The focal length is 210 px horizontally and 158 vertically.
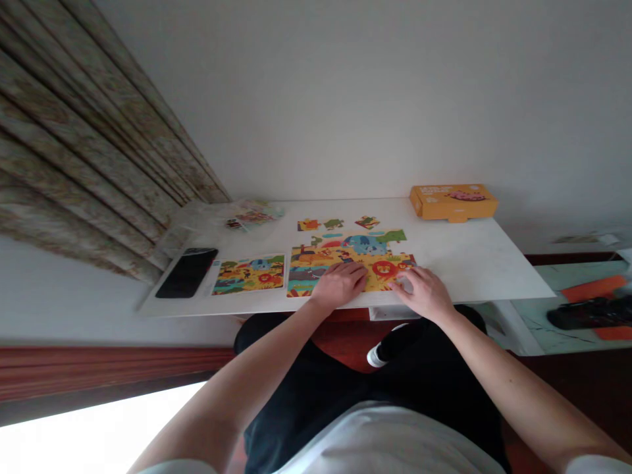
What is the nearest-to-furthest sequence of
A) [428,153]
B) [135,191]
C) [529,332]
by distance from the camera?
[135,191] → [529,332] → [428,153]

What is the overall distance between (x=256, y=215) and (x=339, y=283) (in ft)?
1.261

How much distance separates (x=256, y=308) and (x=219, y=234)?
289mm

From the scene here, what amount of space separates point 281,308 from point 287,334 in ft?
0.402

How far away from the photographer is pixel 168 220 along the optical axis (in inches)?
22.41

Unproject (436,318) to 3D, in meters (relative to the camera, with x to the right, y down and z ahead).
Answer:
(0.219, 0.197, 0.338)

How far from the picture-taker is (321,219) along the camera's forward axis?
2.094 feet

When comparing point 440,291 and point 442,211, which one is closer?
point 440,291

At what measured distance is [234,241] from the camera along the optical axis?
604 mm

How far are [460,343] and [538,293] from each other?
10.90 inches

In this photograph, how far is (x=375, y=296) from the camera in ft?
1.443

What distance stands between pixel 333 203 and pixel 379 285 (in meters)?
0.400

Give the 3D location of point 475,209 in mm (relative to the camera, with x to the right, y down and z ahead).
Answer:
(470, -108, 531)

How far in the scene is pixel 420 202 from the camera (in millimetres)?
565

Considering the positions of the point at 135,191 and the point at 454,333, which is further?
the point at 135,191

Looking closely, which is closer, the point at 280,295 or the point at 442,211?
the point at 280,295

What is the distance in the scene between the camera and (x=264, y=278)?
51.0 centimetres

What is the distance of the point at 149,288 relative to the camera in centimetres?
54.1

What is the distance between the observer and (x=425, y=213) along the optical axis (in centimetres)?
55.4

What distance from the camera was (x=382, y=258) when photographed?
50.0 cm

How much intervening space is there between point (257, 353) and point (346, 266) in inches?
9.73

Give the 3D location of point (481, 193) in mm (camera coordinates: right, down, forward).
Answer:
(502, -179, 545)

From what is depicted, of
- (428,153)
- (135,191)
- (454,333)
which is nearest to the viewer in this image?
(454,333)
